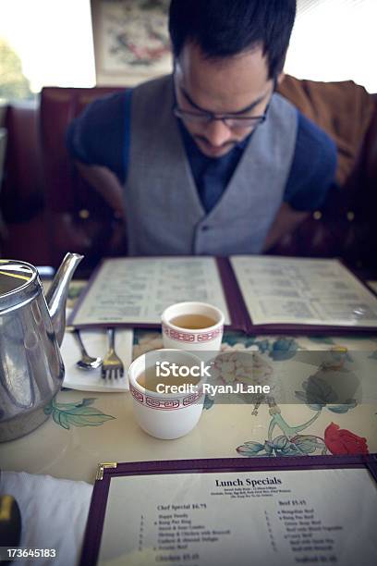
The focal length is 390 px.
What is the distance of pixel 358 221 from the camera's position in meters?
1.11

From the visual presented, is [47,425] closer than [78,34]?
Yes

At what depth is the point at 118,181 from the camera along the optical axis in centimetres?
100

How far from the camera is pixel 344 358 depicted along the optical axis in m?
0.58

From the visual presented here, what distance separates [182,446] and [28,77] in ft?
3.50

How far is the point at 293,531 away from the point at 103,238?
0.93 m

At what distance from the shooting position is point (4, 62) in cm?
101

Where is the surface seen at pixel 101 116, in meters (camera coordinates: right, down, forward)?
(-0.21, -0.40, 0.94)

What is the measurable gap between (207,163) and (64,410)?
0.64 meters

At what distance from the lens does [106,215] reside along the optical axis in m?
1.11

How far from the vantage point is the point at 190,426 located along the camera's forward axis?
432mm

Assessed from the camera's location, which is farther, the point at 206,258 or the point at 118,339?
the point at 206,258

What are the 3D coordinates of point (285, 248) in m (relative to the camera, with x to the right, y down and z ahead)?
(0.28, -0.10, 1.14)

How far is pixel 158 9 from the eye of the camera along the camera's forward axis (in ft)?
2.82

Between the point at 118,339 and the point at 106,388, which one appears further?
the point at 118,339

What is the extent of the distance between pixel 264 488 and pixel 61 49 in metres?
0.97

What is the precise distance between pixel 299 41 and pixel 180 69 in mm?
206

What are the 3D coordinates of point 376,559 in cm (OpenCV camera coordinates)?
(15, 23, 32)

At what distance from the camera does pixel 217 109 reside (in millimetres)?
702

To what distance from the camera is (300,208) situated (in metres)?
1.05

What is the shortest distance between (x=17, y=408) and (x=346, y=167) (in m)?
0.96

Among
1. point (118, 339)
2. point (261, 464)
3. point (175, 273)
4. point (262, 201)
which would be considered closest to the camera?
point (261, 464)

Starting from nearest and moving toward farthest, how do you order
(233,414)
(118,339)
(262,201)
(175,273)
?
(233,414) < (118,339) < (175,273) < (262,201)
